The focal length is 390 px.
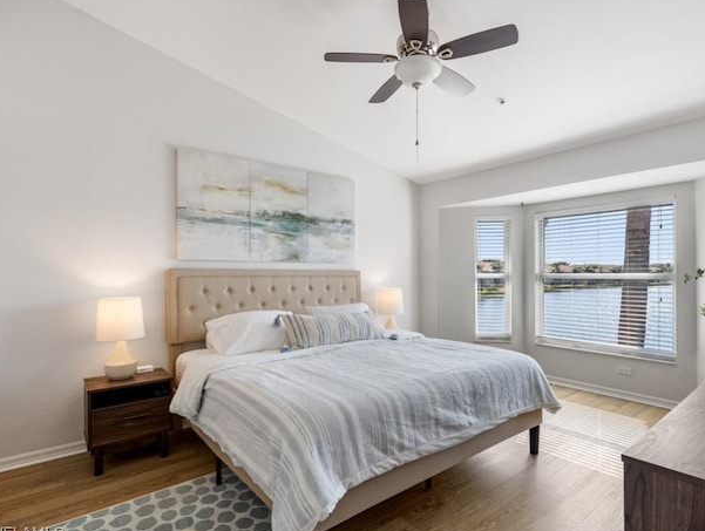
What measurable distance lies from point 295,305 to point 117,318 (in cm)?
158

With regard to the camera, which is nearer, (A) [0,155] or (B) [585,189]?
(A) [0,155]

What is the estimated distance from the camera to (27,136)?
106 inches

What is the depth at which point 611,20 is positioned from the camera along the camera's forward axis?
7.50 ft

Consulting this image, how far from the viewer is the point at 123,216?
10.0 feet

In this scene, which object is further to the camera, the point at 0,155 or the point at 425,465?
the point at 0,155

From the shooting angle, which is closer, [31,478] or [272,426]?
[272,426]

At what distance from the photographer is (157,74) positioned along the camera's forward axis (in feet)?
10.5

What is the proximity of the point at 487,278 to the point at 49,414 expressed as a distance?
461 centimetres

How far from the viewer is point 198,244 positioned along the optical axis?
337 cm

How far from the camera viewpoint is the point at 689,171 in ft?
11.0

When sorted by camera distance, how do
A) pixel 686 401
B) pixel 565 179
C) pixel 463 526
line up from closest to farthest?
1. pixel 686 401
2. pixel 463 526
3. pixel 565 179

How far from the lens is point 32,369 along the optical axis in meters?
2.71

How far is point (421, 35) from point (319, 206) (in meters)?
2.26

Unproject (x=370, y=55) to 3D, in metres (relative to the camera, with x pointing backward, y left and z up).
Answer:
(-2.21, -0.10, 1.18)

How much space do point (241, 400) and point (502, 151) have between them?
3461 mm

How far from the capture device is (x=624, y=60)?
8.37 ft

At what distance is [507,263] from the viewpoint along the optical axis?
16.6 ft

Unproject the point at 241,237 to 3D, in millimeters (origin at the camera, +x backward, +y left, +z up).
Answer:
(-3591, 1022, 257)

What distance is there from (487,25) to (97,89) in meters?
2.81

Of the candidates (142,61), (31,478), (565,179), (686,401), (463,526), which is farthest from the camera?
(565,179)

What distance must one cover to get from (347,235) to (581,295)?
280cm

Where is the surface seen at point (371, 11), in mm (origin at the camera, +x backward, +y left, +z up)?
(-2497, -119, 1613)
